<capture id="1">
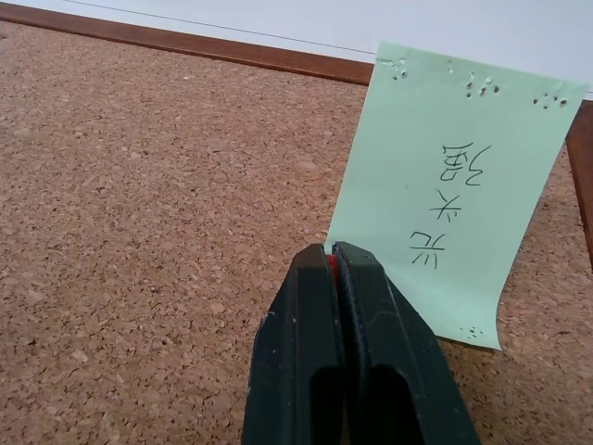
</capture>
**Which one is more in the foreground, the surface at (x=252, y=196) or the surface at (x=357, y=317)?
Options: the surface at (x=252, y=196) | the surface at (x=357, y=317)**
the surface at (x=357, y=317)

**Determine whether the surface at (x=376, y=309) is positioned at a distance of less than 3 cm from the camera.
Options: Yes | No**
No

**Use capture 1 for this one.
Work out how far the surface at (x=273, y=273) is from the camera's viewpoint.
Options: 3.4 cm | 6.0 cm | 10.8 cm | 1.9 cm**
10.8 cm

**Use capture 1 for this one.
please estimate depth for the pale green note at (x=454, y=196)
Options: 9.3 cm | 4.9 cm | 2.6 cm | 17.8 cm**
9.3 cm

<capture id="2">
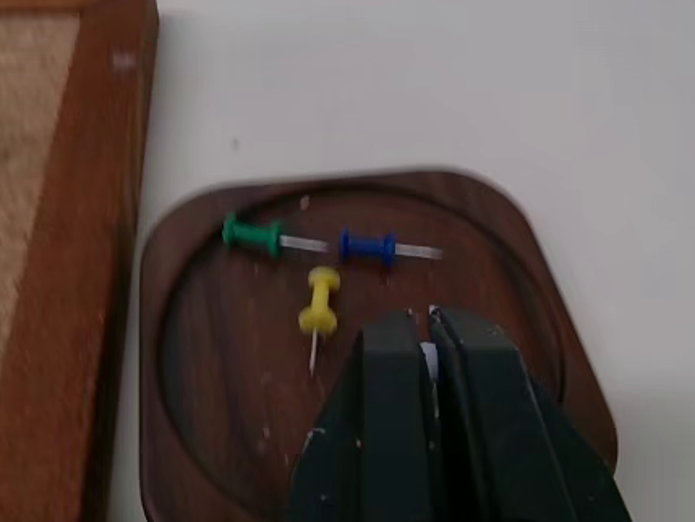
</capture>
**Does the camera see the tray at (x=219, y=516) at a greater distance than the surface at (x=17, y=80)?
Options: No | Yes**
No

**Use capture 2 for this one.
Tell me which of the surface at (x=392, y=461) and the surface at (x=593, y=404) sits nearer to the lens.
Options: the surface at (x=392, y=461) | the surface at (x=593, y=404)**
the surface at (x=392, y=461)

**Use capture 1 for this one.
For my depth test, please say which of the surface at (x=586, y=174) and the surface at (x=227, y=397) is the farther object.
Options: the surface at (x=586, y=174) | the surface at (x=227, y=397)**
the surface at (x=586, y=174)

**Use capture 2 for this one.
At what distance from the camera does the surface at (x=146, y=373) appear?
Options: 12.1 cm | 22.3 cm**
12.1 cm

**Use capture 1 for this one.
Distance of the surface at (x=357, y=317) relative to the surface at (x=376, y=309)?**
0.4 cm

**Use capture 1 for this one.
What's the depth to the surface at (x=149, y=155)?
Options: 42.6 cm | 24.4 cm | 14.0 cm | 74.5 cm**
14.0 cm

